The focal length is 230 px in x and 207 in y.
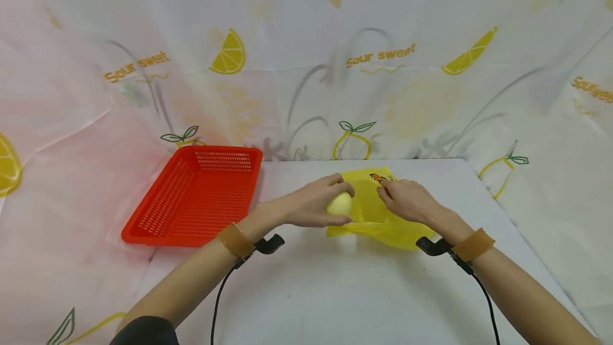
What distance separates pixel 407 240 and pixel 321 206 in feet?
0.867

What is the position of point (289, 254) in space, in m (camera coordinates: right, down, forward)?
(-0.058, 0.230, 0.567)

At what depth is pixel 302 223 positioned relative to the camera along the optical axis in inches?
14.56

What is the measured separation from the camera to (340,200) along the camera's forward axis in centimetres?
41.7

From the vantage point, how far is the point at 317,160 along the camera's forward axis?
820mm

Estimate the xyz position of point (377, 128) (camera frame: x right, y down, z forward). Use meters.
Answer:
(0.203, -0.152, 0.706)

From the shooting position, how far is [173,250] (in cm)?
60.8

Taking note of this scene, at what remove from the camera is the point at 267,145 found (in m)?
0.733

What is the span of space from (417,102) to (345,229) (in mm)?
458

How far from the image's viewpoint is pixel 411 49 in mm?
517

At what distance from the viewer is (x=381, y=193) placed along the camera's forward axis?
46.9cm

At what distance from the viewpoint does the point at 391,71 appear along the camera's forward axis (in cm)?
55.6

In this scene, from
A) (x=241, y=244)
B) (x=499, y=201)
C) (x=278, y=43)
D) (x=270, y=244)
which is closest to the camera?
(x=241, y=244)

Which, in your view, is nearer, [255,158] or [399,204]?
[399,204]

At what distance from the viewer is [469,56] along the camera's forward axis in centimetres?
52.4

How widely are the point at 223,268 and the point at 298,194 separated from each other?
0.170 meters

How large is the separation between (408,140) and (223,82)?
58.5 cm

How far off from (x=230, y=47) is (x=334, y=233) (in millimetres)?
504

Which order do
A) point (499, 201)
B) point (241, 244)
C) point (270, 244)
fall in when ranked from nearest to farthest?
point (241, 244)
point (270, 244)
point (499, 201)

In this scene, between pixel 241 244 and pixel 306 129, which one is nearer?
pixel 241 244

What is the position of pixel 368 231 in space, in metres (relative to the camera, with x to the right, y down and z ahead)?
(0.119, 0.138, 0.474)

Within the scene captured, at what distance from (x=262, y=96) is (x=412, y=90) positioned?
16.01 inches

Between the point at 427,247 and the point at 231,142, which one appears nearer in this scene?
the point at 427,247
